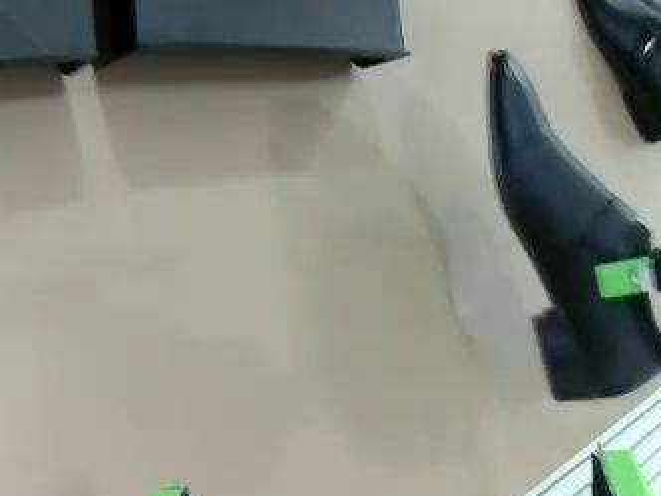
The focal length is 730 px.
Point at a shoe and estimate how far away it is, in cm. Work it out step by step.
Position in the image: (602, 345)
Edge pixels: (517, 235), (626, 206)
Size in pixels = sqrt((626 - 517)^2 + (235 - 206)^2) = 113 px
Real size: about 8.2 cm
Depth = focal length * real size / size in pixels = 730 * 8.2 / 113 = 53.0 cm
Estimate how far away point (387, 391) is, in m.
0.508
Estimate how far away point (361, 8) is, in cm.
48.7
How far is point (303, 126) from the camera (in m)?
0.519
